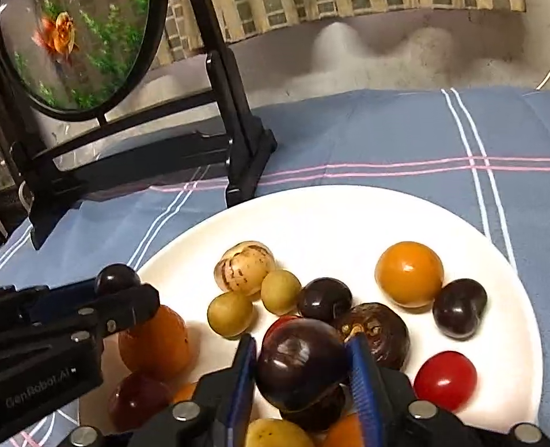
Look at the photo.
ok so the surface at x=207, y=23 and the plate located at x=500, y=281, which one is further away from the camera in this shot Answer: It would be the surface at x=207, y=23.
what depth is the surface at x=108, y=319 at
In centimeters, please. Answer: Depth: 13.7 cm.
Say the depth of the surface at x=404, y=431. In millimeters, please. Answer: It's 69 mm away.
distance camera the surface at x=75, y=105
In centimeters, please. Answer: Close to 37.5 cm.
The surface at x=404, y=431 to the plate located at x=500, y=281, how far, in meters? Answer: About 0.122 m, straight-line.
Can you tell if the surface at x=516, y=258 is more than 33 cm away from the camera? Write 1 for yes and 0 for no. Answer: 0
